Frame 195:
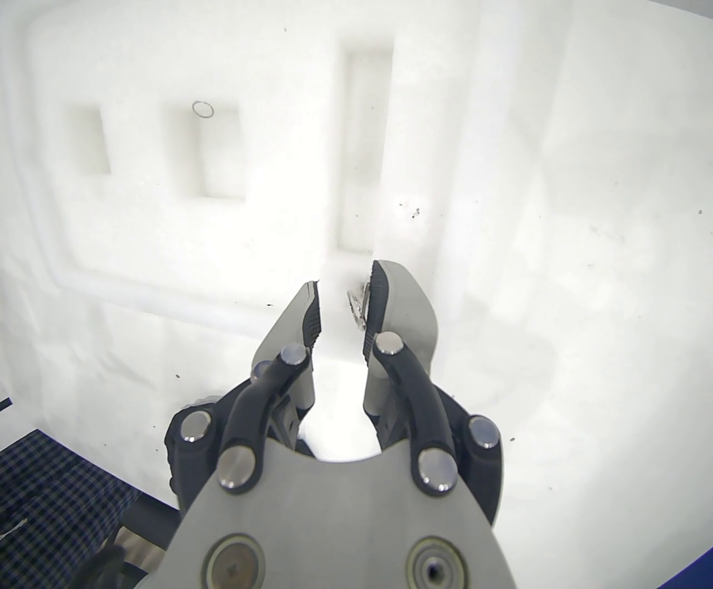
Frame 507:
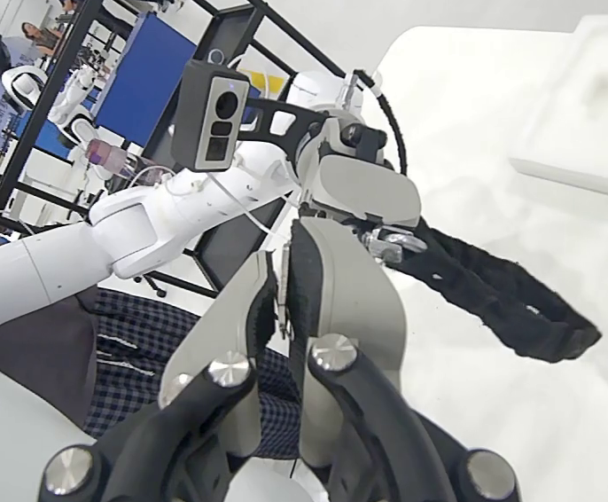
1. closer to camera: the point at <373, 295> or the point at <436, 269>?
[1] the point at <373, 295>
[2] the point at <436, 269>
1
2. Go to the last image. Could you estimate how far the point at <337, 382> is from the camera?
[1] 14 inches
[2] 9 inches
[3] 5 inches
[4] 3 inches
4
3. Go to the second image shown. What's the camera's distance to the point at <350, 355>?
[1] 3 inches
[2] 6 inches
1
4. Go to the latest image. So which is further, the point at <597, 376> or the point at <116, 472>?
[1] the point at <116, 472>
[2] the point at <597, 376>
2
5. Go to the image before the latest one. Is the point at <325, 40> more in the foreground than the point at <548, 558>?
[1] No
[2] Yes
2
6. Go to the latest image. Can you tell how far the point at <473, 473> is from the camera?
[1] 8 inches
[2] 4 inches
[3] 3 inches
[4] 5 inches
3
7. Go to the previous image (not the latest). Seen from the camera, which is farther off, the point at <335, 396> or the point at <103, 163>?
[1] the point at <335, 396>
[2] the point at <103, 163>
1
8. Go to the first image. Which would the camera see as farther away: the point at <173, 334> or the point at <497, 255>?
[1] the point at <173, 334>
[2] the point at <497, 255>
1
